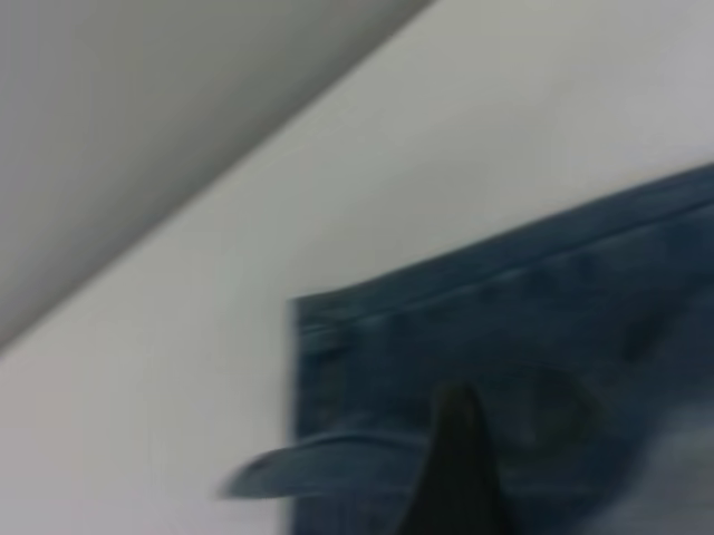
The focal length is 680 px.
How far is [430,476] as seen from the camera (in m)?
0.094

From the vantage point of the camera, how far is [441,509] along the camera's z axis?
0.281 ft

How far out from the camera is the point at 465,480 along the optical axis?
9.2 cm

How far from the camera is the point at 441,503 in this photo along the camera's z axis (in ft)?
0.285

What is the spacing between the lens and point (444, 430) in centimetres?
10.6

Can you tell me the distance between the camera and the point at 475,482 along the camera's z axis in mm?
92

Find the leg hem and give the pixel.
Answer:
(367, 313)

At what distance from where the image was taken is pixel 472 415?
11.2 centimetres
